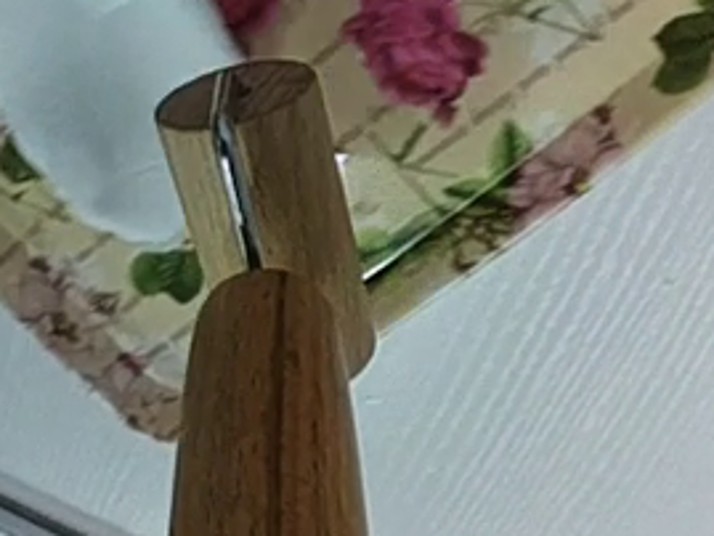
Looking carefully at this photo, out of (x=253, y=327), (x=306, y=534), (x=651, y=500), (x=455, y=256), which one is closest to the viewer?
(x=306, y=534)

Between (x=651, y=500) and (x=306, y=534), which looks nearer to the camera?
(x=306, y=534)

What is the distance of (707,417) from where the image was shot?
0.268 meters

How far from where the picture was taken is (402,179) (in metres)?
0.240

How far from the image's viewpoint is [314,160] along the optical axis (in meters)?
0.156

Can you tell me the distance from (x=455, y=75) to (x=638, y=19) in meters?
0.049

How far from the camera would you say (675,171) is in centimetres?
23.3

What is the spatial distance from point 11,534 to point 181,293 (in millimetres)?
129

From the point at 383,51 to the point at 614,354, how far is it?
0.111 metres

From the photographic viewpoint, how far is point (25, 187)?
0.253 m

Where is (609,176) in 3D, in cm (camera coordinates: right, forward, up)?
(6.7, 23.5, 2.3)

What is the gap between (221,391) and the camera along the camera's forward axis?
0.389ft

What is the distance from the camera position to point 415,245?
0.809ft

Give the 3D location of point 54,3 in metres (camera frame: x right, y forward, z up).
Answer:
(-0.075, 0.211, 0.065)

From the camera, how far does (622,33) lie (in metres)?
0.217

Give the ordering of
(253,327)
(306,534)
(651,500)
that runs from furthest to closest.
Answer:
(651,500) > (253,327) > (306,534)

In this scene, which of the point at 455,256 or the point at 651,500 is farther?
the point at 651,500

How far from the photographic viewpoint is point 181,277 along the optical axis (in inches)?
10.27

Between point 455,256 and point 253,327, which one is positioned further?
point 455,256

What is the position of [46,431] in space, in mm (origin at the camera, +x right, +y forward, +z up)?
(-105, 299, -58)

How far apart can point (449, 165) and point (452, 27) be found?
37mm

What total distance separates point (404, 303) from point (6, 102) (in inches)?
4.70

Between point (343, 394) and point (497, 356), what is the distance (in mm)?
147
